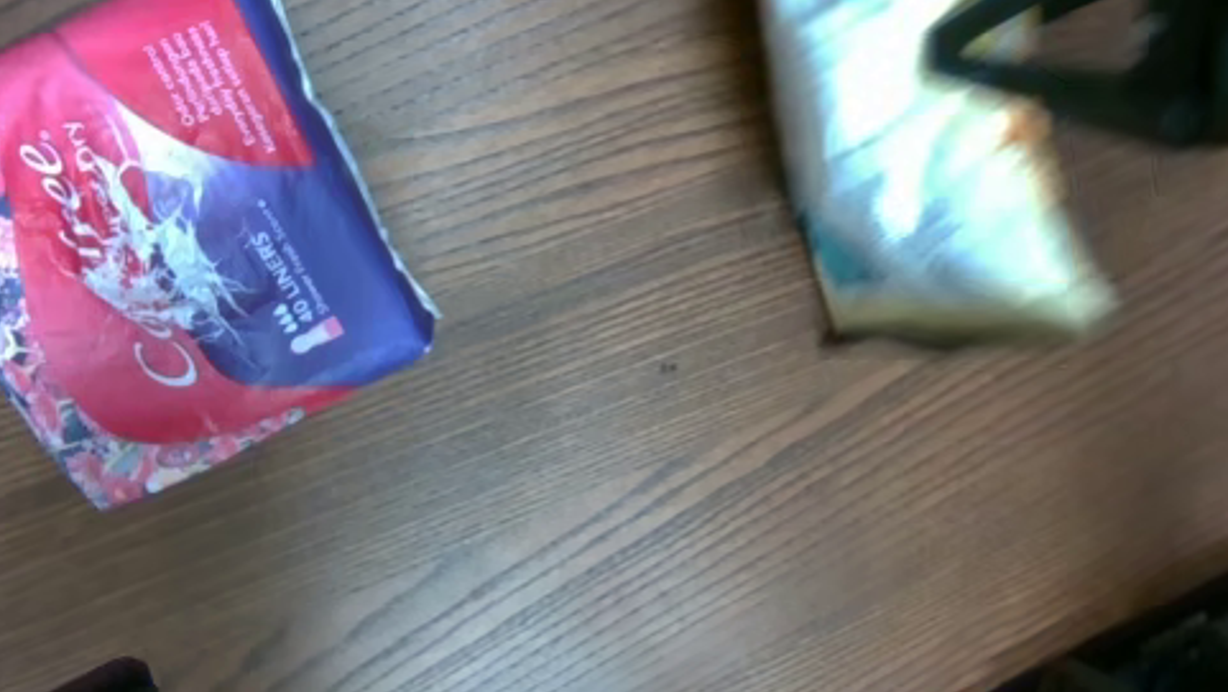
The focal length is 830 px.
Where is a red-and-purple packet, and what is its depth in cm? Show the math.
Location: (113, 192)
Opposite edges: (38, 38), (244, 449)
Size in the image = sqrt((244 - 38)^2 + (449 - 38)^2) = 460 px
Physical size ≈ 12.6 cm
Depth = focal length * physical size / size in the image = 830 * 12.6 / 460 = 22.7 cm
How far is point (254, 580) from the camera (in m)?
0.33
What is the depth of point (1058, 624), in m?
0.45
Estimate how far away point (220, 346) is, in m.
0.25
